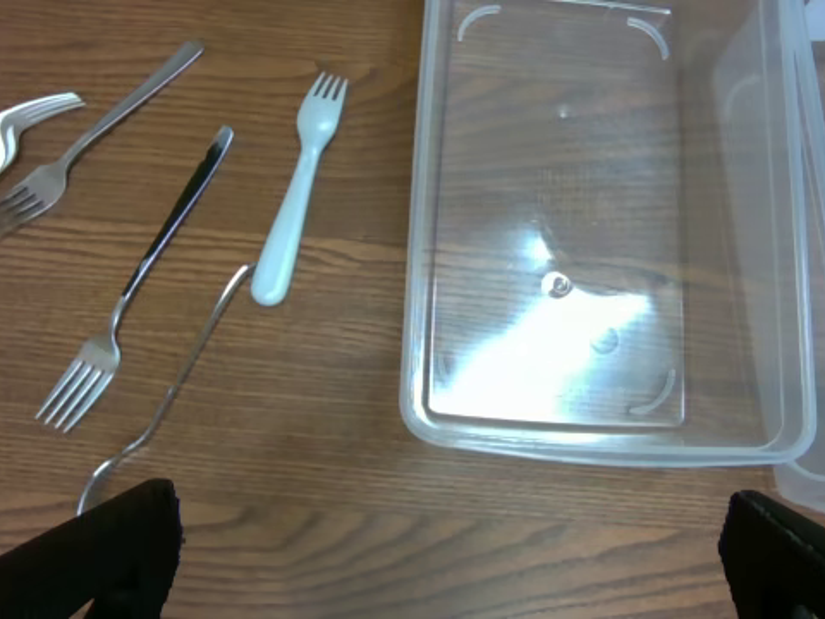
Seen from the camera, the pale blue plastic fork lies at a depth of 350 mm.
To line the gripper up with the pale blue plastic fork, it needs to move 101 mm to the left.
